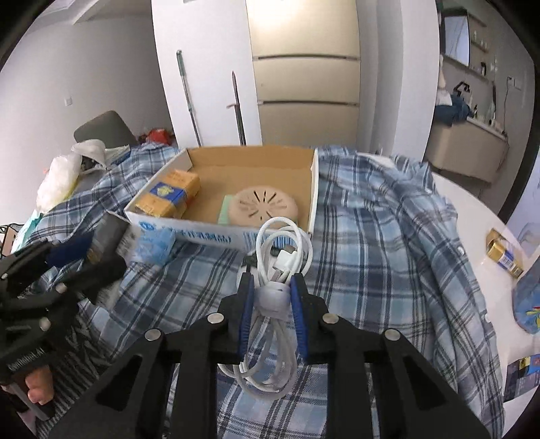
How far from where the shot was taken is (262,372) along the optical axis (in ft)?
0.44

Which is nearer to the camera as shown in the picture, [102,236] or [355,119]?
[102,236]

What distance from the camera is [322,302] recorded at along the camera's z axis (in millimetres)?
92

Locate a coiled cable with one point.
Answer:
[280, 267]

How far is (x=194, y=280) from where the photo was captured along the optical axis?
0.20m

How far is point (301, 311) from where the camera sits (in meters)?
0.08

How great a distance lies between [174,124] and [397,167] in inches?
72.12

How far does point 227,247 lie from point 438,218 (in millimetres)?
259

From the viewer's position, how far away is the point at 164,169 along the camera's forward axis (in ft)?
0.99

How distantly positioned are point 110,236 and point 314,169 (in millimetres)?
251

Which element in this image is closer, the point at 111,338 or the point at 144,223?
the point at 111,338

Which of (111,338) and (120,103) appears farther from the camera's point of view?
(120,103)

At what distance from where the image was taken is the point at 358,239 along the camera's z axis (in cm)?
22.0

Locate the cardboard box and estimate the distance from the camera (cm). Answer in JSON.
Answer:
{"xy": [219, 233], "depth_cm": 20.8}

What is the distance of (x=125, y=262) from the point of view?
0.11 meters

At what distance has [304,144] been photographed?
41.32 inches

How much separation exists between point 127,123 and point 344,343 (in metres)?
3.34

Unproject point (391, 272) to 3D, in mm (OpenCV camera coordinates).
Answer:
(125, 48, 182)

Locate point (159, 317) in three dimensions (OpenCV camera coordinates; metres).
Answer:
(-0.107, 0.089, 0.168)
